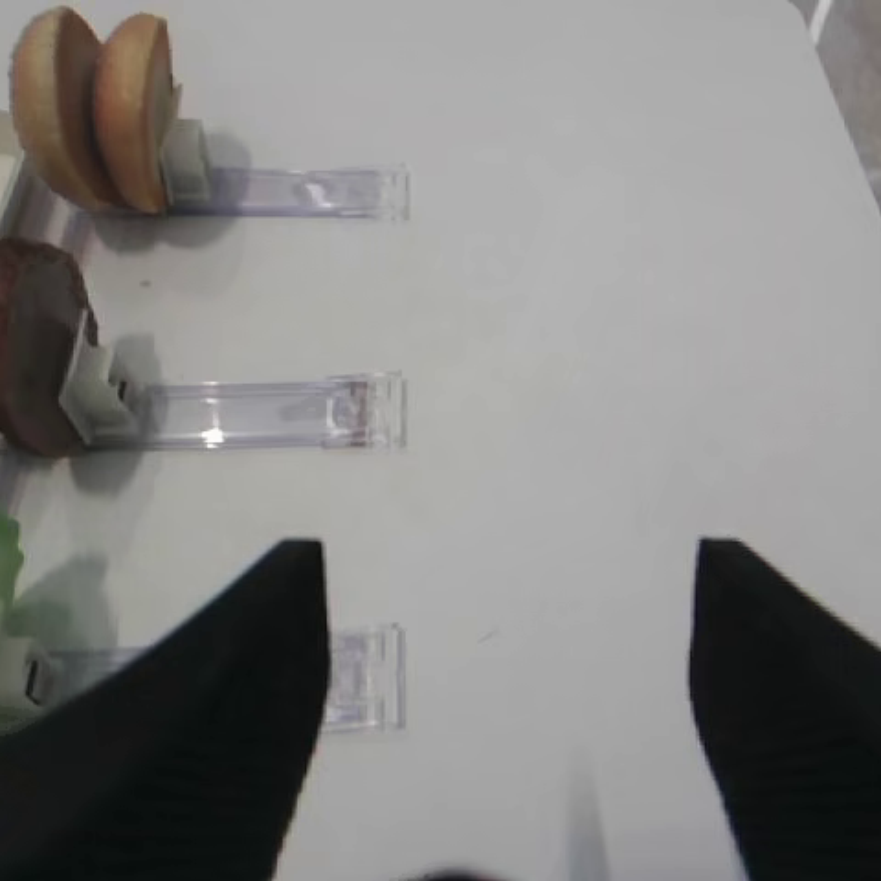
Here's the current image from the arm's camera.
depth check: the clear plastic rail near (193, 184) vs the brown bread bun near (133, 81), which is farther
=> clear plastic rail
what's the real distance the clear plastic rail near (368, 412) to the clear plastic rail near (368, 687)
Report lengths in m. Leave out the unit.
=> 0.130
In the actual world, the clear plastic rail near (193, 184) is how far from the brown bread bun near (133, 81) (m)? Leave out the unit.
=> 0.073
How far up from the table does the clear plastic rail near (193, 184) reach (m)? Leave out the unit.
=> 0.041
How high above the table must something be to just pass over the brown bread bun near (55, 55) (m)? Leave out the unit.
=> 0.098
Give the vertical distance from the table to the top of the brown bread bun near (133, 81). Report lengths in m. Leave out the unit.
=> 0.092
